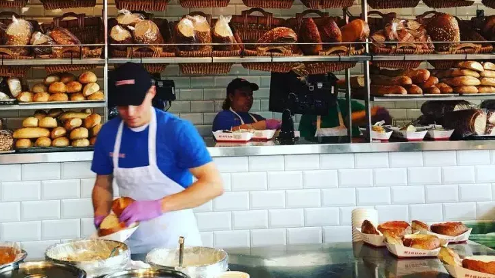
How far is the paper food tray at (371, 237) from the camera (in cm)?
251.6
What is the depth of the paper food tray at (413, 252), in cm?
231.1
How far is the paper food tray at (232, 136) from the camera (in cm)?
387.9
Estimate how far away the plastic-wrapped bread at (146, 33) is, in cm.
374.8
